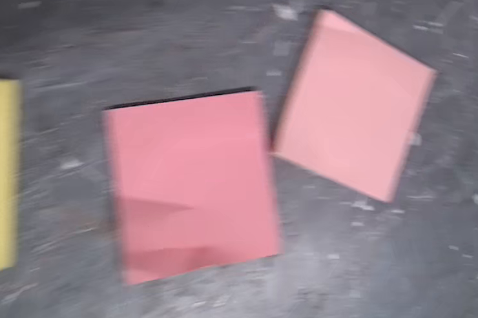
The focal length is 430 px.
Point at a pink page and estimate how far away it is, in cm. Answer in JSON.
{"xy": [188, 153], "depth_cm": 21.0}
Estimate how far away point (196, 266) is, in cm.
20.6
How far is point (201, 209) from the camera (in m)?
0.209
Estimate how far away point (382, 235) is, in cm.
25.0
